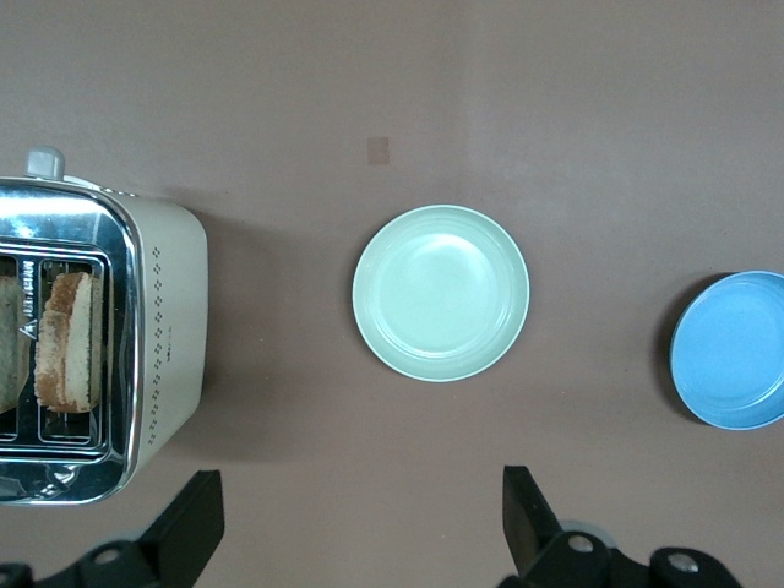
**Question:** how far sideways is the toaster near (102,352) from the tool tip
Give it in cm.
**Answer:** In the left-right direction, the toaster near (102,352) is displaced from the claw by 21.1 centimetres left.

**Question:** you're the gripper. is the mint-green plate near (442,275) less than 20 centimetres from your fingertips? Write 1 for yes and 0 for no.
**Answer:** 0

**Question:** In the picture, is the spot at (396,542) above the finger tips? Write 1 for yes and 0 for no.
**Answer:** 0.

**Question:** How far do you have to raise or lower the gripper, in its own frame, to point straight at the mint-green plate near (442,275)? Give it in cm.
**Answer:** The up/down move of the end effector in its own frame that lines it up with the mint-green plate near (442,275) is 5.6 centimetres up.

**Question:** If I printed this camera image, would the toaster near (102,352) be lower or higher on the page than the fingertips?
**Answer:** The toaster near (102,352) is higher in the camera image.

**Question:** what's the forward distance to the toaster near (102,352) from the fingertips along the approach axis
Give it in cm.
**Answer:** The fingertips would draw even with the toaster near (102,352) after a forward move of 19.0 centimetres.

